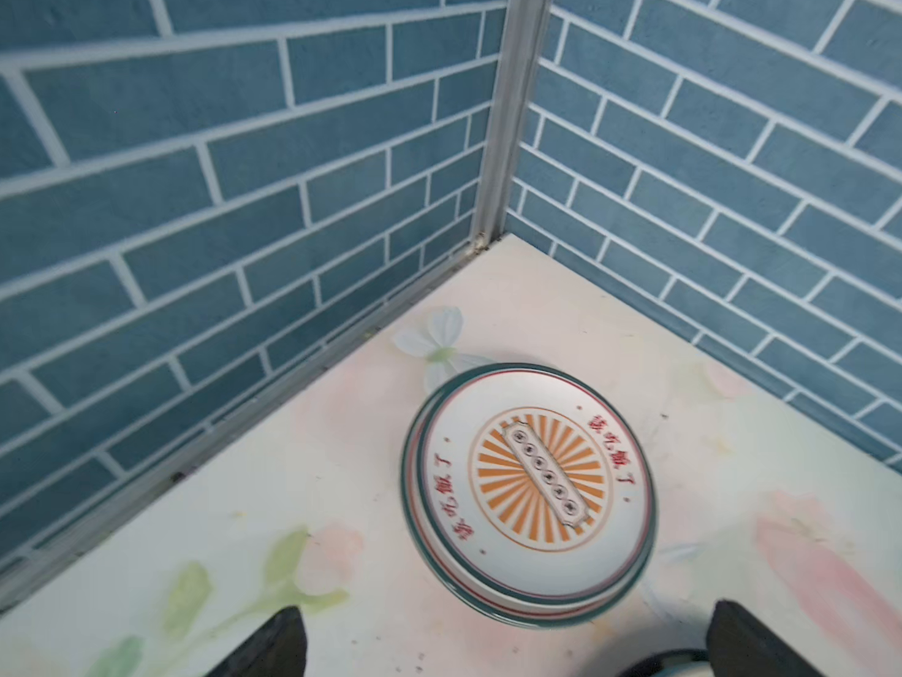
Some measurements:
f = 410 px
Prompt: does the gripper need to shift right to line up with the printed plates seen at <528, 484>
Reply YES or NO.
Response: YES

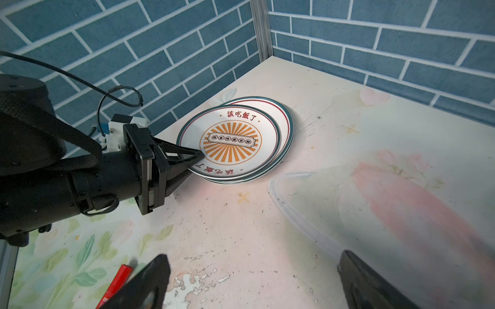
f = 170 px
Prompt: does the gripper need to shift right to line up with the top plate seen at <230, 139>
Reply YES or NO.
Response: NO

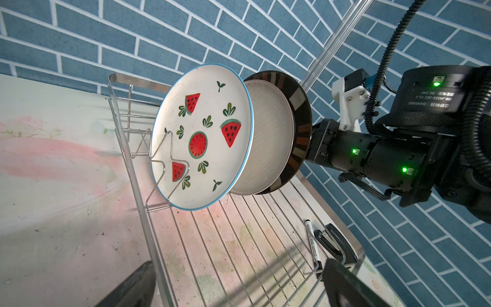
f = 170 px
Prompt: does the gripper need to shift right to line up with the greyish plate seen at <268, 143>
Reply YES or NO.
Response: YES

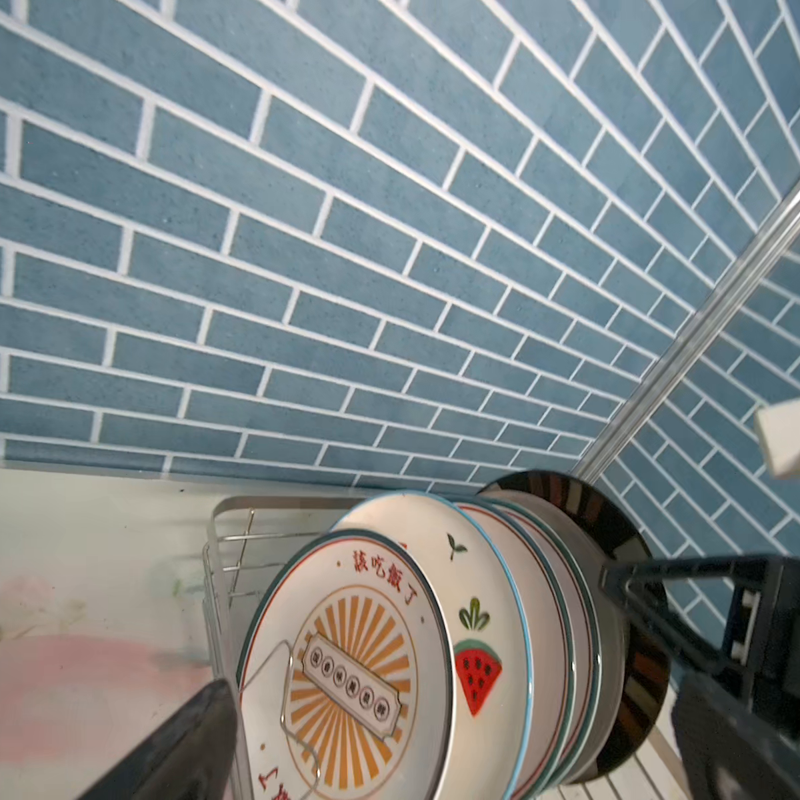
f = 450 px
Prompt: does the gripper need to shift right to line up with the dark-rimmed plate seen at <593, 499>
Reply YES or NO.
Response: YES

